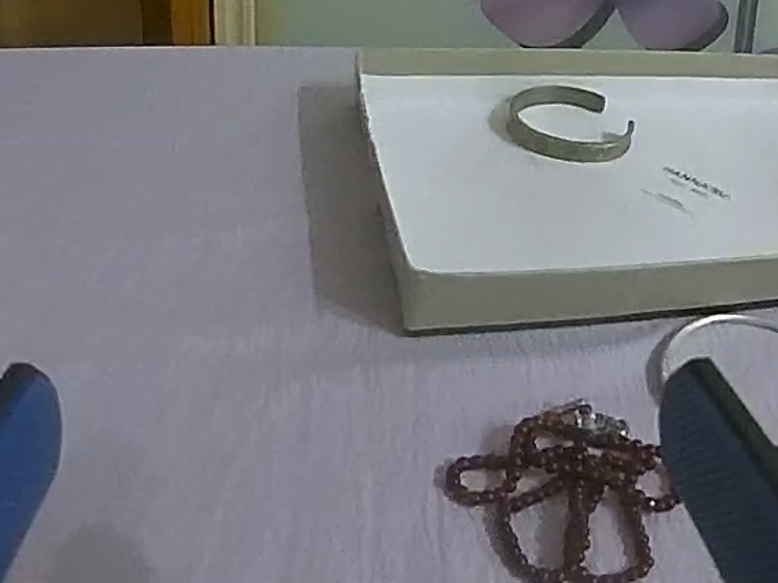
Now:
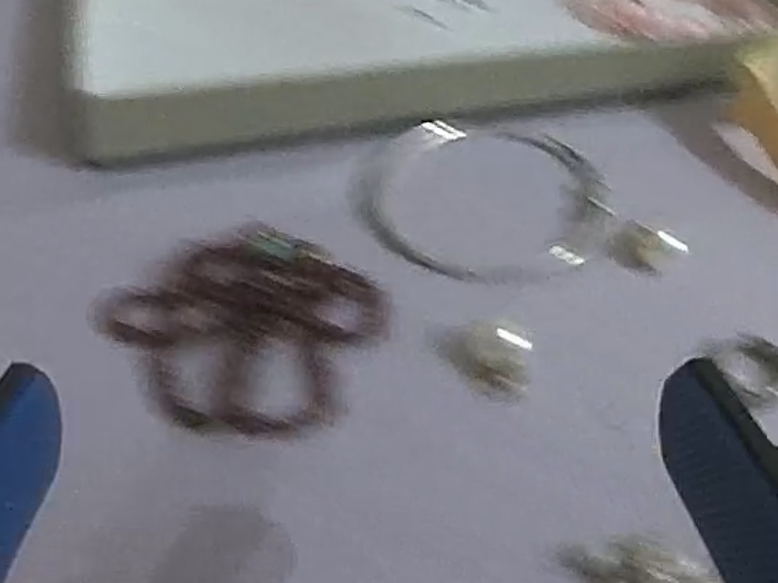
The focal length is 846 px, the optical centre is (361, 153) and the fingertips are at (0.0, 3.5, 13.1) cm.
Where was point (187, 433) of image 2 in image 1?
[526, 582]
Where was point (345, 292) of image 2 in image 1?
[653, 465]
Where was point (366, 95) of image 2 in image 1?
[655, 286]
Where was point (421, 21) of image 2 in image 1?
[671, 207]
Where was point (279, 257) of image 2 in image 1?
[600, 435]
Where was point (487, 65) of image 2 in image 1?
[751, 263]
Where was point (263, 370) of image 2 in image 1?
[590, 530]
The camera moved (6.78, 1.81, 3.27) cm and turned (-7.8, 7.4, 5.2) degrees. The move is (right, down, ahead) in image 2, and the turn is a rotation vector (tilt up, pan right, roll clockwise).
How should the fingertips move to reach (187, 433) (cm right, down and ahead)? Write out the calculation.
Same point in image 1: (526, 582)
Lens distortion: too large to triangulate
Estimated depth ≈ 18.4 cm
Right of the camera ≈ -4.0 cm
Down from the camera ≈ 6.4 cm
Offset = (right, down, depth) - fingertips = (-4.0, 6.4, 18.4) - (0.0, 3.5, 13.1) = (-4.0, 2.9, 5.3) cm
If I closed now, would that point be between the fingertips? no
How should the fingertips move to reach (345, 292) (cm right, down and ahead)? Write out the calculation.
Same point in image 1: (653, 465)
Lens distortion: too large to triangulate
Estimated depth ≈ 22.2 cm
Right of the camera = (x - centre x) · depth / focal length = (345 - 361) · 22.2 / 846 = -0.4 cm
Down from the camera = (y - centre y) · depth / focal length = (292 - 153) · 22.2 / 846 = 3.6 cm
Offset = (right, down, depth) - fingertips = (-0.4, 3.6, 22.2) - (0.0, 3.5, 13.1) = (-0.4, 0.1, 9.1) cm
If I closed now, would that point be between the fingertips? no
